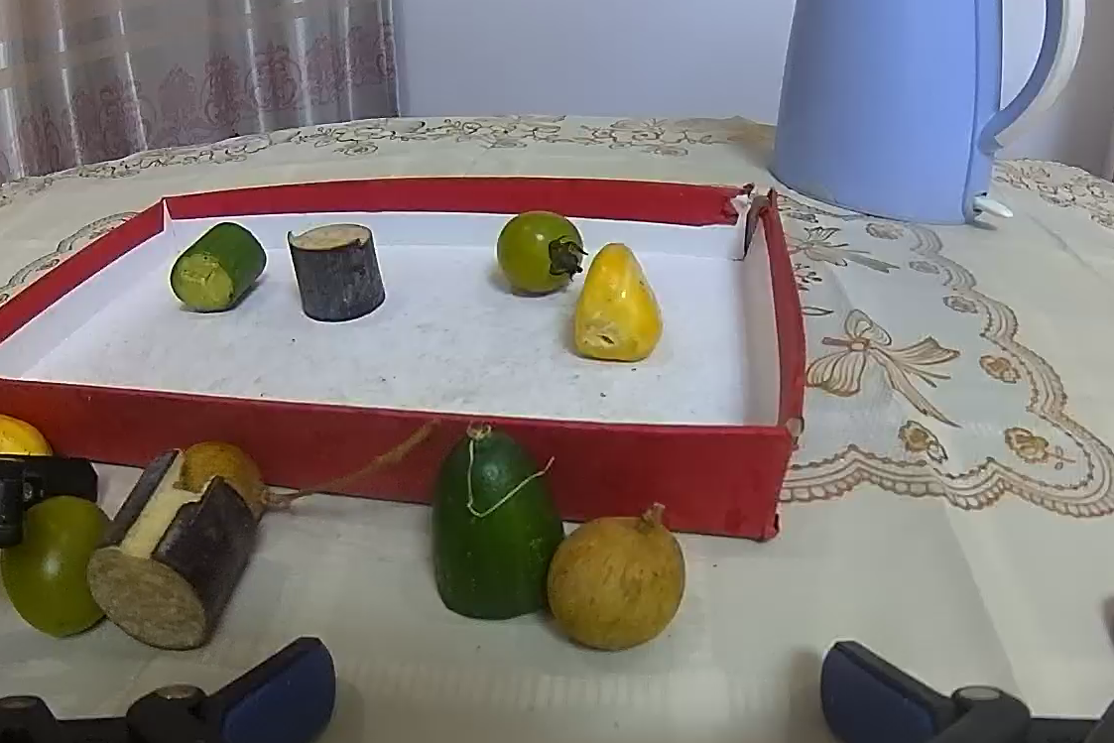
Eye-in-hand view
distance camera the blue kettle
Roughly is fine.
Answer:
0.38 meters
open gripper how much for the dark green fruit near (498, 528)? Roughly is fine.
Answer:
0.03 meters
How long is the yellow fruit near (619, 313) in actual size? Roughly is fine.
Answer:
0.04 meters
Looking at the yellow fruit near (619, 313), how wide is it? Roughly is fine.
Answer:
0.03 meters
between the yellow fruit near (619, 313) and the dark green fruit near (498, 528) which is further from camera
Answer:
the yellow fruit
